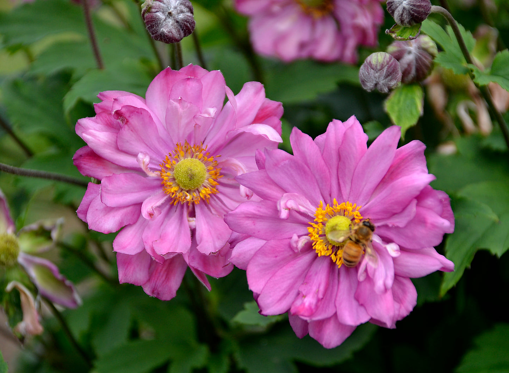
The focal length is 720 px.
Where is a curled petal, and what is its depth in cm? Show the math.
Position in the image: (50, 281)
Edge pixels: (20, 252), (77, 306)
Size in the image = sqrt((77 - 20)**2 + (306 - 252)**2) = 79 px
Physical size ~ 2.9 cm
Distance from the camera = focal length * physical size / size in the image = 720 * 2.9 / 79 = 26.4 cm
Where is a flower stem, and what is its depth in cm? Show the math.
Position in the image: (68, 331)
Edge pixels: (43, 296), (91, 366)
Size in the image = sqrt((91 - 43)**2 + (366 - 296)**2) = 85 px
Physical size ~ 3.2 cm
Distance from the camera = focal length * physical size / size in the image = 720 * 3.2 / 85 = 27.1 cm
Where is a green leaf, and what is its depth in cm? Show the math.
Position in the image: (465, 236)
Edge pixels: (443, 294), (478, 202)
Size in the image = sqrt((478 - 443)**2 + (294 - 202)**2) = 98 px
Physical size ~ 3.1 cm
Distance from the camera = focal length * physical size / size in the image = 720 * 3.1 / 98 = 22.8 cm
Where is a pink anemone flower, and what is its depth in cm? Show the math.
Position in the image: (173, 172)
Edge pixels: (130, 282), (213, 71)
Size in the image = sqrt((213 - 130)**2 + (282 - 71)**2) = 227 px
Physical size ~ 7.0 cm
Distance from the camera = focal length * physical size / size in the image = 720 * 7.0 / 227 = 22.2 cm
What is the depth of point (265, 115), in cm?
22.1
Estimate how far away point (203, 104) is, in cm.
22.0
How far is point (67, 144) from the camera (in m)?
0.295
